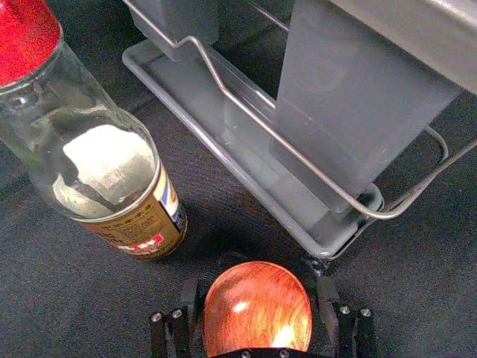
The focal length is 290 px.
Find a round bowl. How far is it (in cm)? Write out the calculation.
Position in the image: (257, 309)
Edge pixels: (202, 311), (310, 304)
Size in the image = √((310 - 202)² + (311 - 304)²) = 108 px
Actual size ≈ 6.1 cm
Depth = focal length × actual size / size in the image = 290 × 6.1 / 108 = 16.4 cm
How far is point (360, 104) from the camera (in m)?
0.10
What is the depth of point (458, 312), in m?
0.18
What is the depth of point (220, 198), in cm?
21.1
